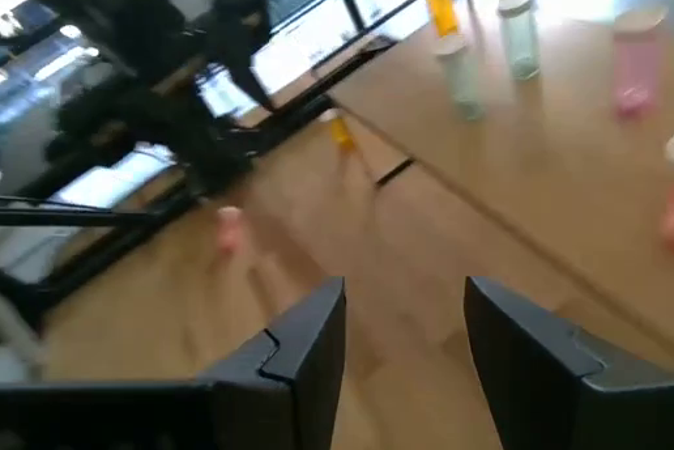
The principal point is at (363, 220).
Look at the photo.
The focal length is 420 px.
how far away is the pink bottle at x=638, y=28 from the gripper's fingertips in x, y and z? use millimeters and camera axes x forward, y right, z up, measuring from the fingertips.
(124, 137, 125)
